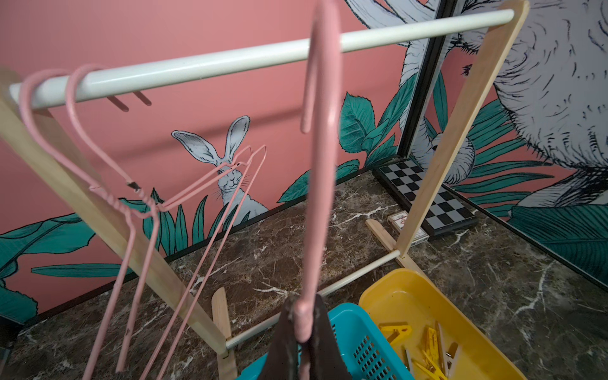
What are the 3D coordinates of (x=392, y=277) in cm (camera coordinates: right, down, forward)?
(19.0, 17.7, 43.1)

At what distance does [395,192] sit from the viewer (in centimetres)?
65.1

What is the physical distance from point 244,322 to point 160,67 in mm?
455

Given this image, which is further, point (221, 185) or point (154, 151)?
point (221, 185)

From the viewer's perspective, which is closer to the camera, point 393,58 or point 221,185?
point 221,185

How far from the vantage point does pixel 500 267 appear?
49.1 cm

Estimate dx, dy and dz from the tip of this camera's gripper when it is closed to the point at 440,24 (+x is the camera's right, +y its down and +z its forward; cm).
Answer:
(13.3, -19.0, 10.2)

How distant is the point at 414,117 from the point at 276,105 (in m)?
0.530

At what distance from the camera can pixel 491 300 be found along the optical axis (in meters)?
0.443

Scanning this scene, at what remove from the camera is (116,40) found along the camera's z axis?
32.9cm

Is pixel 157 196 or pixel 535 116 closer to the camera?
pixel 157 196

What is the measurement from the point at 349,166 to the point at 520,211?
0.491 metres

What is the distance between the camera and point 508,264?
49.5 centimetres

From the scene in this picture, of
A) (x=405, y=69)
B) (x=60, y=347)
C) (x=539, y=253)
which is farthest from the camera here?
(x=405, y=69)

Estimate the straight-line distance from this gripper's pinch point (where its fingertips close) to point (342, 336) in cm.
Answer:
34.3

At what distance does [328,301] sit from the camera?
1.500 ft

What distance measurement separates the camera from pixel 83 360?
403 millimetres

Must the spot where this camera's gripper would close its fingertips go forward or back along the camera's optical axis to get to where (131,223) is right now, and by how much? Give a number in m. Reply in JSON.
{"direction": "forward", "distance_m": 0.076}

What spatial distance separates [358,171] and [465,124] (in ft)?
1.657

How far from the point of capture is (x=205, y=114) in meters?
0.448

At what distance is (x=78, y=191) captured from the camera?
0.136m

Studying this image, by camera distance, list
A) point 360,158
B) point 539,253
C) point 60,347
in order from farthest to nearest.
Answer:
point 360,158 > point 539,253 > point 60,347

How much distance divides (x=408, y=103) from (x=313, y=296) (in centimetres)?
83.6

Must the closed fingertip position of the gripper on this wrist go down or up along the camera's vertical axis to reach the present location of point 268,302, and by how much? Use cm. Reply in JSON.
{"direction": "down", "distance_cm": 19.1}

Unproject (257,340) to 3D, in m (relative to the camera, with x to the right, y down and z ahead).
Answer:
(-0.080, 0.284, 0.412)

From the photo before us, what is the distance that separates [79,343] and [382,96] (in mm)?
936

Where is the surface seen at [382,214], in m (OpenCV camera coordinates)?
(0.245, 0.083, 0.622)
